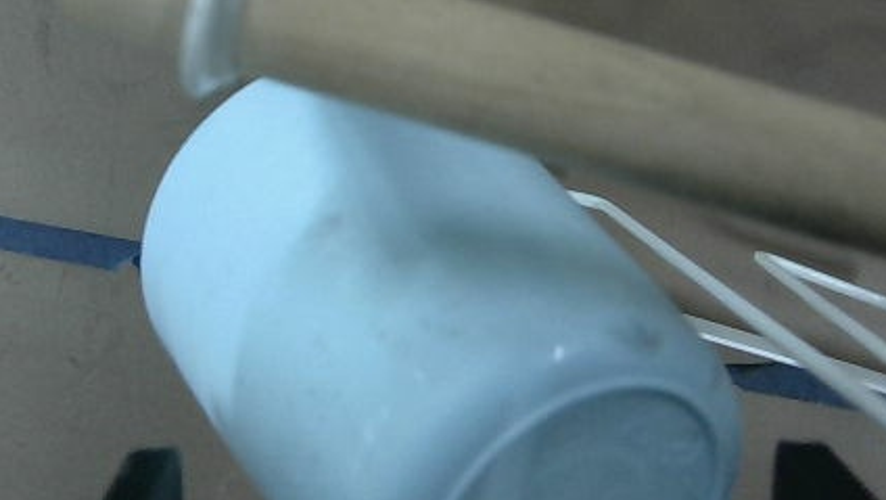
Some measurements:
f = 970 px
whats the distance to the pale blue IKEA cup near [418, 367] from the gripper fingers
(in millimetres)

50

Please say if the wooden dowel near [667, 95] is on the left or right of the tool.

right

